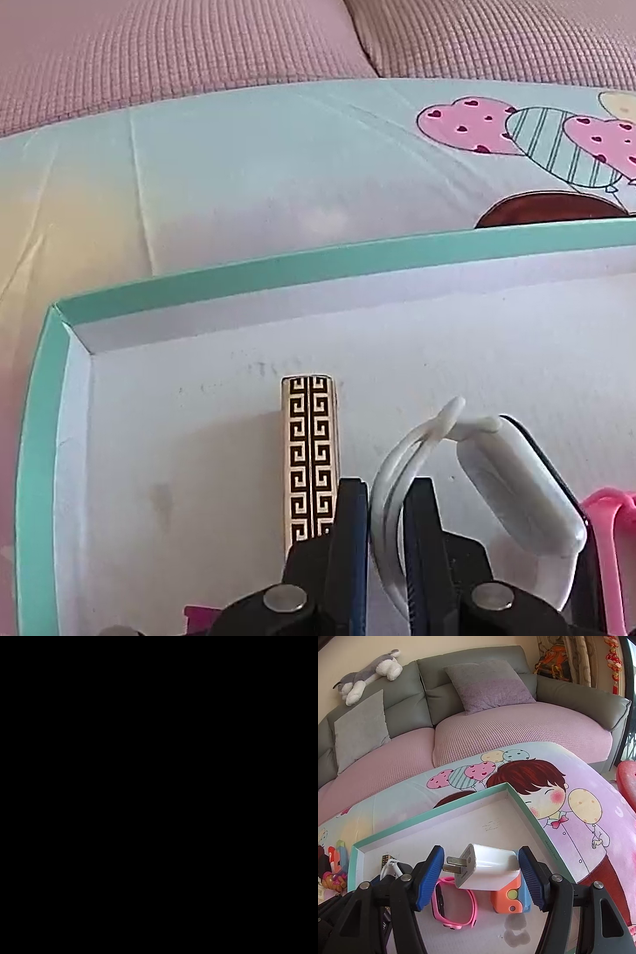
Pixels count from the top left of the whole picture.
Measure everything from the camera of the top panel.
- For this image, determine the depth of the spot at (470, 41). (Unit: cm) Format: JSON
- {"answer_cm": 37.4}
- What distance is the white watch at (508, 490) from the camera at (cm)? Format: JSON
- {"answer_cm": 11.0}
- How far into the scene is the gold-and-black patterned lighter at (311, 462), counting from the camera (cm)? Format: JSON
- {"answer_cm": 14.0}
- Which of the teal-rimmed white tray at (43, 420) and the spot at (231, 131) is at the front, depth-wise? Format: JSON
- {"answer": "teal-rimmed white tray at (43, 420)"}
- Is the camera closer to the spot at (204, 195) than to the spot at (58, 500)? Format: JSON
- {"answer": false}
